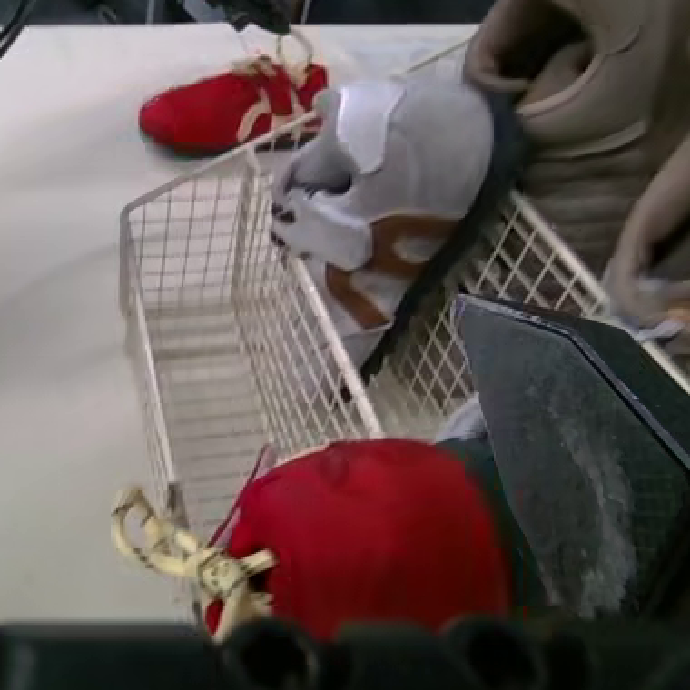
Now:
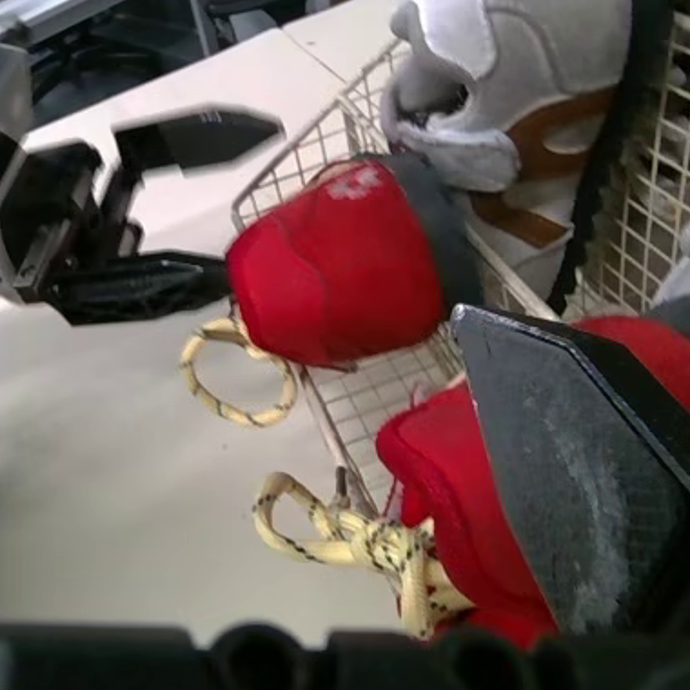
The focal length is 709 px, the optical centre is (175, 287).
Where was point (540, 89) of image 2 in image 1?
[405, 201]
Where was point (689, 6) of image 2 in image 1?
[524, 184]
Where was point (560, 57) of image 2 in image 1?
[428, 182]
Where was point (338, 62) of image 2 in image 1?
hidden
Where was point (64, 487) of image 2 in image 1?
out of view
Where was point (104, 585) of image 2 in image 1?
out of view
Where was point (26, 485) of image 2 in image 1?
out of view
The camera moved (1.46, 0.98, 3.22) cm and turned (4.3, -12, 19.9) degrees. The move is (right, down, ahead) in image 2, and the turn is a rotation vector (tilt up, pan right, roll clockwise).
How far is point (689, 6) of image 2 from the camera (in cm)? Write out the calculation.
In image 1: (524, 184)
Lens distortion: too large to triangulate
Estimated depth ≈ 21.0 cm
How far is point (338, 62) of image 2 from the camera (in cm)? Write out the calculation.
In image 1: hidden, so can't triangulate
Estimated depth ≈ 63.3 cm
